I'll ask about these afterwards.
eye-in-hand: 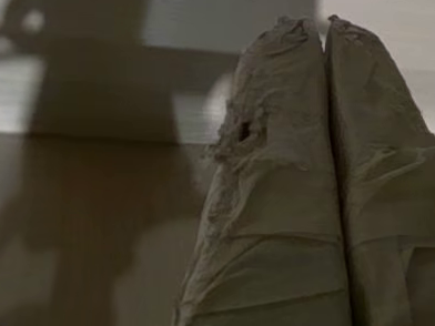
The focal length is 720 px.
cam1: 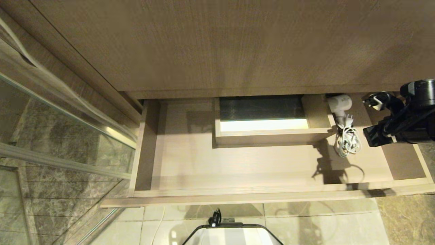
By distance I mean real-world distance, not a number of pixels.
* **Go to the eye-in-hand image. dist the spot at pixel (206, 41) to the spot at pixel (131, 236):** 90 mm
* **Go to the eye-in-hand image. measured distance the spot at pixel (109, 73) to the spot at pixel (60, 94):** 24 mm
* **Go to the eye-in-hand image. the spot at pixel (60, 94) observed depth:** 320 mm
